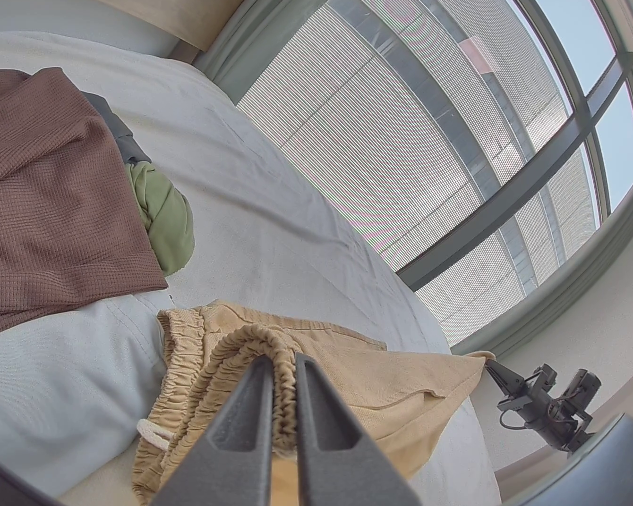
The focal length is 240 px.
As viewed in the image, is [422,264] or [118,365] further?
[422,264]

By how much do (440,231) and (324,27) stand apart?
122.5cm

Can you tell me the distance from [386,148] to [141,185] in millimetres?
1161

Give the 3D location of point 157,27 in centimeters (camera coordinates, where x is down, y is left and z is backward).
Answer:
(-71.6, 48.2, -47.4)

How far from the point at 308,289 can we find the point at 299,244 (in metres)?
0.118

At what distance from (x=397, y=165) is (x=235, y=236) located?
1062 millimetres

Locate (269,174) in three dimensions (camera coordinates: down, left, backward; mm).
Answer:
(-216, 127, -646)

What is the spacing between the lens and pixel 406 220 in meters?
1.323

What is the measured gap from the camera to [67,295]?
98mm

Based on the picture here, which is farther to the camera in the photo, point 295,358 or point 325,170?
point 325,170

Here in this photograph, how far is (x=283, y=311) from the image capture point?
0.335 meters

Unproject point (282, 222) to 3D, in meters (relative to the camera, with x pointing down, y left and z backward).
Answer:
(-0.063, 0.070, -0.505)

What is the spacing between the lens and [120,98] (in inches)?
10.92

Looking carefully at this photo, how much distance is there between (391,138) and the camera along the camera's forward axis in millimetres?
1104

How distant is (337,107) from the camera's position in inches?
40.41

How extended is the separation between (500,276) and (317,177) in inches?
52.42

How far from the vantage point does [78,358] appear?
91 millimetres

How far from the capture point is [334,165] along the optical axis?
1.162m

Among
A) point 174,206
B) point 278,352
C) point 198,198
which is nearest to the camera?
point 278,352

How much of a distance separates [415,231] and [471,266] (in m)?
0.430

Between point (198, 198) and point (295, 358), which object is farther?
point (198, 198)

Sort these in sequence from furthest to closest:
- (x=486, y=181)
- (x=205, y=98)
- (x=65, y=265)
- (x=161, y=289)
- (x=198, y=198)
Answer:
(x=486, y=181)
(x=205, y=98)
(x=198, y=198)
(x=161, y=289)
(x=65, y=265)

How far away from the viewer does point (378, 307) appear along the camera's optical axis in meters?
0.684
